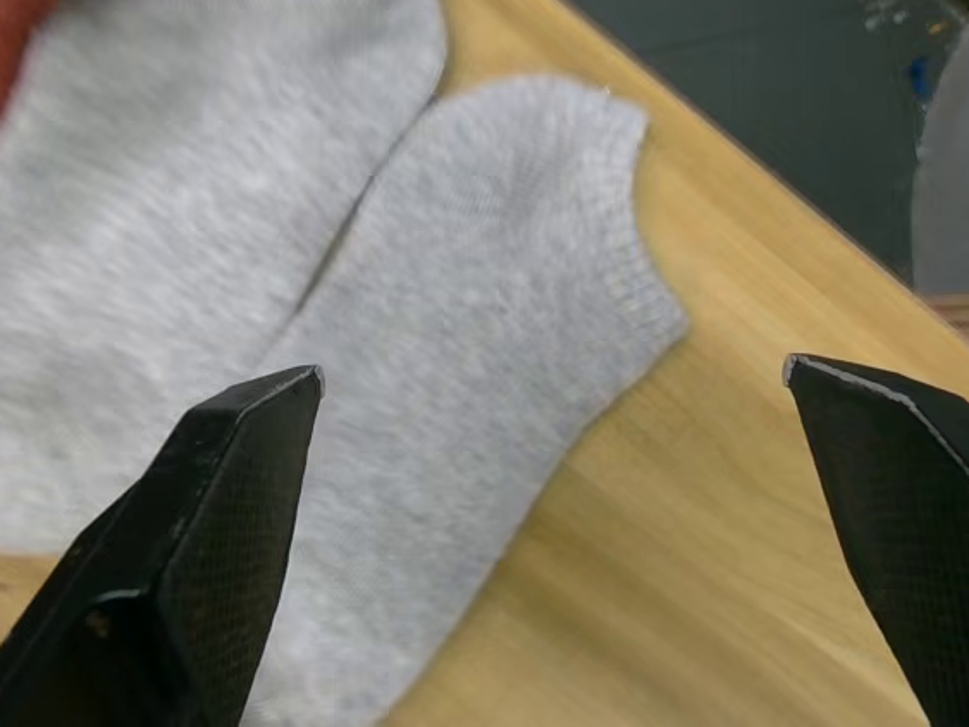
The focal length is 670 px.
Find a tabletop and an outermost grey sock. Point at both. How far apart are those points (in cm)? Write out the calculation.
Tabletop: pixel (758, 588), depth: about 19.4 cm
Outermost grey sock: pixel (463, 398), depth: about 17.8 cm
Offset across the image: about 10.3 cm
Depth offset = 19.4 - 17.8 = 1.6 cm
Straight-line distance = sqrt(offset across the image^2 + depth offset^2) = sqrt(10.3^2 + 1.6^2) = 10.4 cm
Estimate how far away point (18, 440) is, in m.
0.158
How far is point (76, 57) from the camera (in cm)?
15.3
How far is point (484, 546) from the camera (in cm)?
17.9
